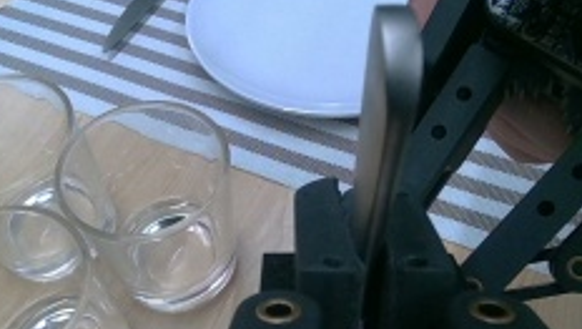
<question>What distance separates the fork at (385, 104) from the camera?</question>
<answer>The depth is 6.7 centimetres.</answer>
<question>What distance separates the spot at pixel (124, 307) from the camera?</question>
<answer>The depth is 27.7 centimetres.</answer>
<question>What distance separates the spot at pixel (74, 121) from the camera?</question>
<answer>The depth is 24.7 centimetres.</answer>
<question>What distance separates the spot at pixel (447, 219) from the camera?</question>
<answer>The depth is 30.9 centimetres.</answer>
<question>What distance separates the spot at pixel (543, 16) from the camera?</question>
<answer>The depth is 11.8 centimetres.</answer>
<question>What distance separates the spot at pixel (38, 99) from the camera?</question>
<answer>The depth is 27.2 centimetres.</answer>
